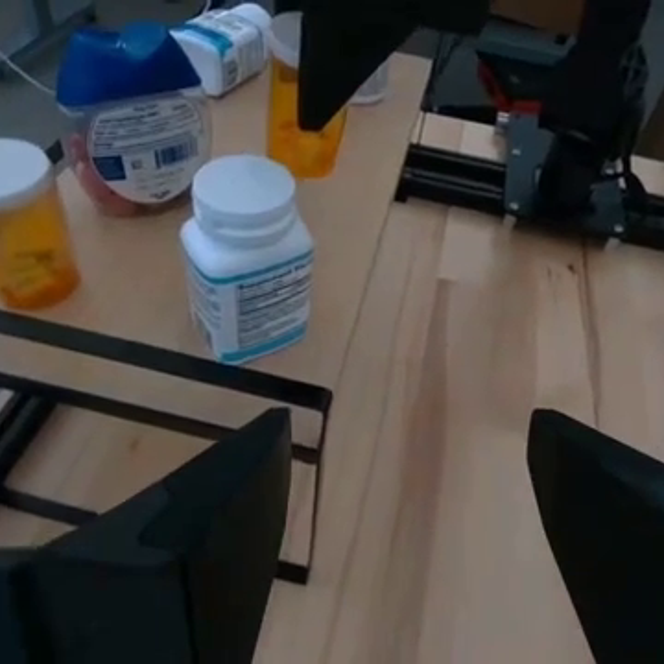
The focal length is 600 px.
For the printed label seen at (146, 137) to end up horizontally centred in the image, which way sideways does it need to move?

Right

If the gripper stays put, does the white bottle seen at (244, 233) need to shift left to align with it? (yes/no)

No

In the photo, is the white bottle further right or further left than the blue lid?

Right

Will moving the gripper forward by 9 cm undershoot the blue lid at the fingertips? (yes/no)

Yes

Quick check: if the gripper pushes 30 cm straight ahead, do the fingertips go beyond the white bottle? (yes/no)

Yes

